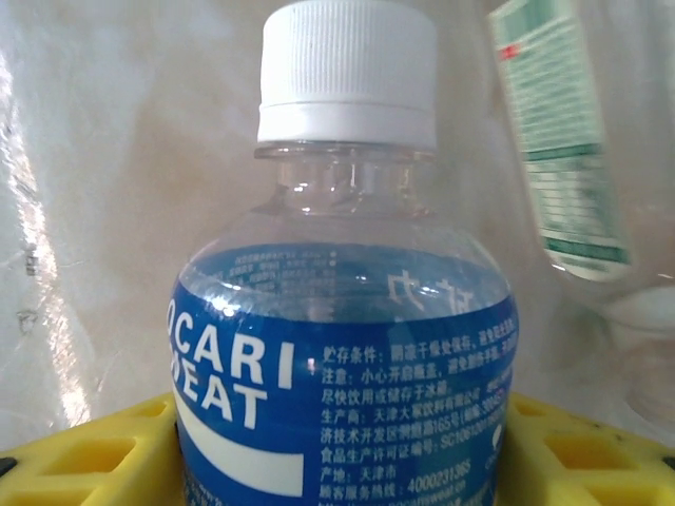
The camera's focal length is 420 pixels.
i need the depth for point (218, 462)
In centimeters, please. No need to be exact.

About 6 cm from the camera.

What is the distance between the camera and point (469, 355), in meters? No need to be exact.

I'd estimate 0.06 m.

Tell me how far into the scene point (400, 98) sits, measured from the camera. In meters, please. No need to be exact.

Its depth is about 0.07 m.

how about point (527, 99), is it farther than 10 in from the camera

no

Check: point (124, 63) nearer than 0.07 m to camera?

no

